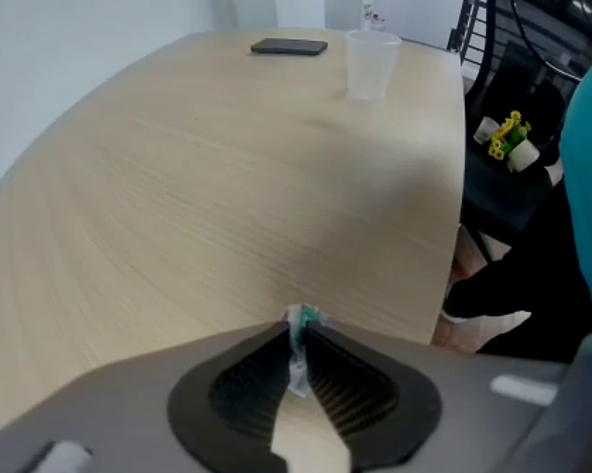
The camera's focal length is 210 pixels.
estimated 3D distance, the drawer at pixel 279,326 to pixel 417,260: not visible
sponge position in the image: sponge not found
